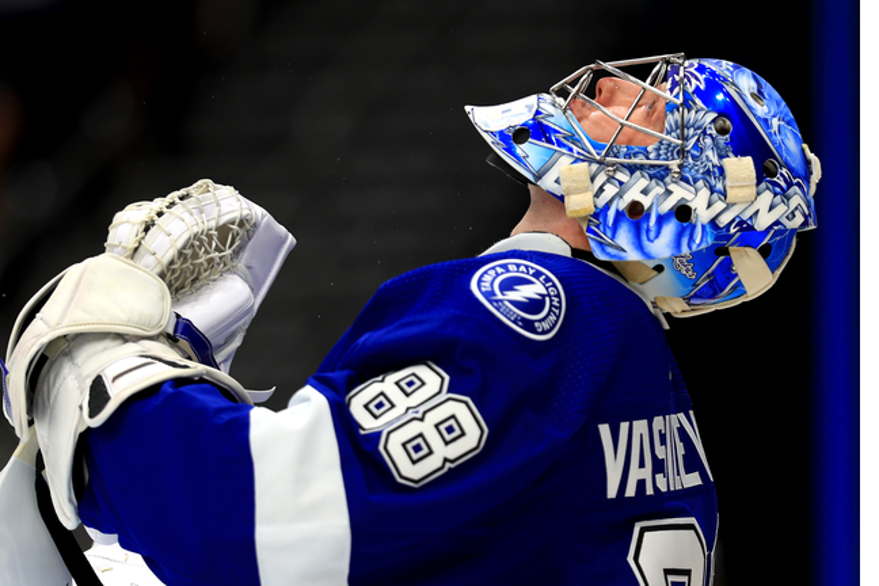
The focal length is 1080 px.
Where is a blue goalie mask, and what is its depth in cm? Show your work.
Position in the image: (673, 182)
Endpoints: (470, 106), (814, 225)
Size in pixels = sqrt((814 - 470)^2 + (225 - 106)^2) = 364 px
True size ≈ 35.0 cm
Distance from the camera = focal length * true size / size in pixels = 1080 * 35.0 / 364 = 103.8 cm
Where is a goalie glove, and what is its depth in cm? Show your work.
Position in the image: (137, 319)
Endpoints: (18, 436), (259, 208)
Size in pixels = sqrt((259 - 18)^2 + (436 - 208)^2) = 332 px
True size ≈ 30.5 cm
Distance from the camera = focal length * true size / size in pixels = 1080 * 30.5 / 332 = 99.2 cm
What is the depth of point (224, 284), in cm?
115.2
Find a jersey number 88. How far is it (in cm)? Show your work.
Position in the image: (418, 422)
Endpoints: (358, 387), (472, 456)
Size in pixels = sqrt((472 - 358)^2 + (456 - 387)^2) = 133 px
True size ≈ 10.8 cm
Distance from the camera = focal length * true size / size in pixels = 1080 * 10.8 / 133 = 87.7 cm
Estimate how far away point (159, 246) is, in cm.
107.2
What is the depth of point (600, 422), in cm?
94.1
